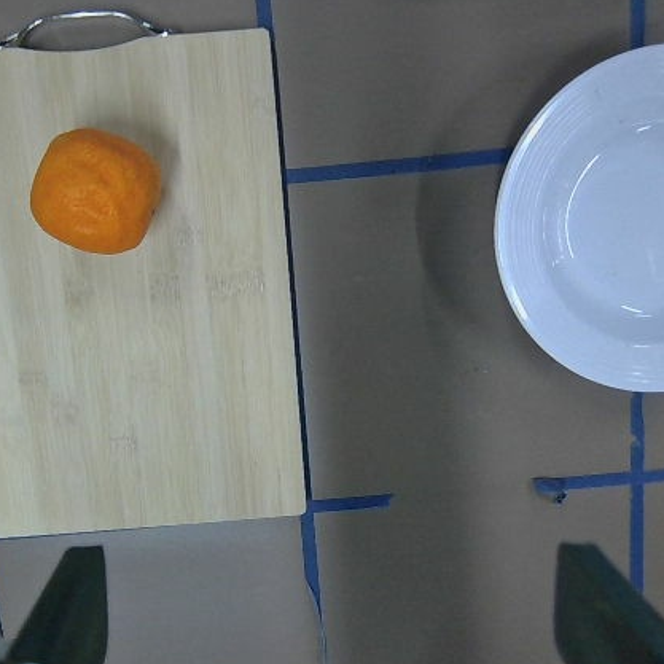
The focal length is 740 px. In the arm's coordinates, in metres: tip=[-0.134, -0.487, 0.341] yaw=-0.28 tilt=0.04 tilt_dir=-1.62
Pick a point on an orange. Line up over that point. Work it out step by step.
Orange: pixel (94, 196)
Spot straight below the gripper: (284, 307)
Gap right in the image ≈ -0.107 m
Gap up in the image ≈ 0.078 m
Image right, in the arm's axes = (cos(yaw), sin(yaw)) = (cos(-0.28), sin(-0.28)) = (0.961, -0.276)
Image up, in the arm's axes = (-sin(yaw), cos(yaw)) = (0.276, 0.961)
Move = gap right × image right + gap up × image up = -0.107 × (0.961, -0.276) + 0.078 × (0.276, 0.961) = (-0.081, 0.104) m
Goal = tip + move = (-0.134, -0.487) + (-0.081, 0.104) = (-0.215, -0.383) m
Length of the move = √((-0.081)² + 0.104²) = 0.132 m
Lined up to begin with (within 0.02 m)? 0.132 ≥ 0.02, so no
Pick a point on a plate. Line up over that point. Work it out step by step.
Plate: pixel (636, 199)
Spot straight below the gripper: (284, 307)
Gap right in the image ≈ 0.236 m
Gap up in the image ≈ 0.067 m
Image right, in the arm's axes = (cos(yaw), sin(yaw)) = (cos(-0.28), sin(-0.28)) = (0.961, -0.276)
Image up, in the arm's axes = (-sin(yaw), cos(yaw)) = (0.276, 0.961)
Move = gap right × image right + gap up × image up = 0.236 × (0.961, -0.276) + 0.067 × (0.276, 0.961) = (0.245, -0.001) m
Goal = tip + move = (-0.134, -0.487) + (0.245, -0.001) = (0.111, -0.488) m
Length of the move = √(0.245² + (-0.001)²) = 0.245 m
Lined up to begin with (within 0.02 m)? 0.245 ≥ 0.02, so no
